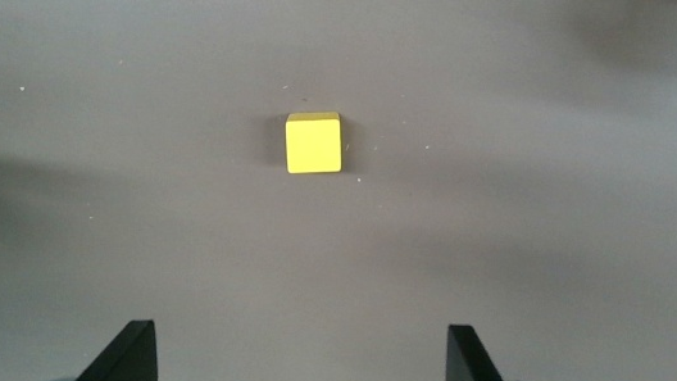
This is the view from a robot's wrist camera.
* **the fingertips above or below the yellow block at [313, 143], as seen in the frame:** below
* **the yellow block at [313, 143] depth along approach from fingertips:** 299 mm
